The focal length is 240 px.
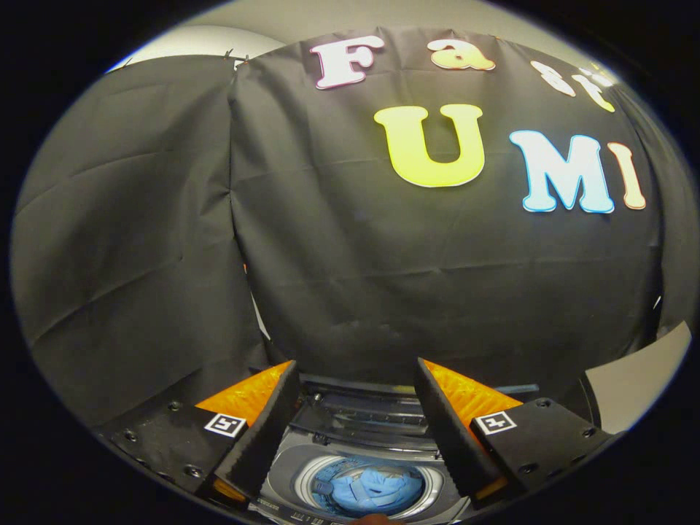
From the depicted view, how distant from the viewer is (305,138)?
594 millimetres

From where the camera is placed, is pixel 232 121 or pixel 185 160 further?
pixel 232 121

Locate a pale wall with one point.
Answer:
(631,383)

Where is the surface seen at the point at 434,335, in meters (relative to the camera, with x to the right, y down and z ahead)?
(0.279, 0.280, 0.712)

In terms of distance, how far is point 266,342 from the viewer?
70.9cm

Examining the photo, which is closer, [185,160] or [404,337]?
[185,160]

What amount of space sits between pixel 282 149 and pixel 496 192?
2.111ft

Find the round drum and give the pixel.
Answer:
(303, 474)

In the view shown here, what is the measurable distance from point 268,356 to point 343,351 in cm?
26.2

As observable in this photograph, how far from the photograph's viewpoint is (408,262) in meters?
0.672

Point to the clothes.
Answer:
(365, 487)

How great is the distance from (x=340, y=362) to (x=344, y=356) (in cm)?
4.0

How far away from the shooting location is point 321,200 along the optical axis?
2.122ft

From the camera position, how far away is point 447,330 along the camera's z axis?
0.699m

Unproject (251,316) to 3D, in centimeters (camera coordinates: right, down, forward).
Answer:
(-30.9, 18.9, 66.9)

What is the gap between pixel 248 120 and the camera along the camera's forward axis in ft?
1.810

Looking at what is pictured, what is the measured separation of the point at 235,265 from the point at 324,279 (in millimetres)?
276

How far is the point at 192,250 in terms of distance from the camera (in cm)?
53.6

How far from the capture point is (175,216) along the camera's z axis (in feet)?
1.614
